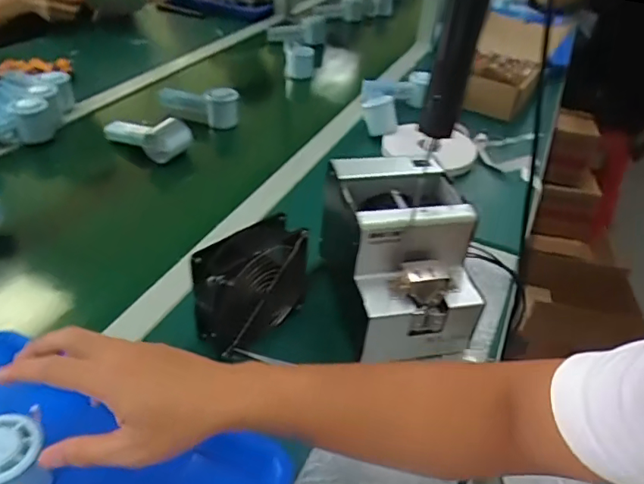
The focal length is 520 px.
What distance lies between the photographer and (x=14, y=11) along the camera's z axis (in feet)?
4.40

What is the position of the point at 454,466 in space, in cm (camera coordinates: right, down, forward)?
(9.7, 16.3, 37.8)

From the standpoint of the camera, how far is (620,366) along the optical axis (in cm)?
31.5

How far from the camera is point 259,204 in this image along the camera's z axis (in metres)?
1.04

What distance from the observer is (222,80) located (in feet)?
6.08

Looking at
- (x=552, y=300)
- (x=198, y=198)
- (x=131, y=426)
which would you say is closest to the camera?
(x=131, y=426)

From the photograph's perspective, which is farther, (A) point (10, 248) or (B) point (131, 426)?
(A) point (10, 248)

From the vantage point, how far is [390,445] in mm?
374

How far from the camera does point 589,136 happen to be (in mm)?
1669

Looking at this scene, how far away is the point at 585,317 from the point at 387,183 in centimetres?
112.6

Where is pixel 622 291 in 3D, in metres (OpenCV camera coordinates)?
(0.862, 0.142, 1.488)

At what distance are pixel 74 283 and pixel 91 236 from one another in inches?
5.15

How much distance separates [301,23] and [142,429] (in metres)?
1.24

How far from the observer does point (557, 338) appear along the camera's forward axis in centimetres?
141.6

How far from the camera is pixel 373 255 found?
0.51 metres

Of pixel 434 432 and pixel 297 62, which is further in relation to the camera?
pixel 297 62

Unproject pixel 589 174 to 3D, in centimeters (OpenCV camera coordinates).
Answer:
(89.5, -22.6, 173.3)

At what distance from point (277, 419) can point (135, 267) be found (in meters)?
0.96

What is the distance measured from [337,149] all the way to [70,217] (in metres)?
0.60

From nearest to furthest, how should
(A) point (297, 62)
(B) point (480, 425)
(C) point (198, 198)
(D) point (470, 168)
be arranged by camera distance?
(B) point (480, 425)
(D) point (470, 168)
(C) point (198, 198)
(A) point (297, 62)

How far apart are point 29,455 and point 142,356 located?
123 mm

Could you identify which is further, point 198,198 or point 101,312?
point 101,312

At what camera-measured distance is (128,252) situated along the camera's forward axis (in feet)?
3.89
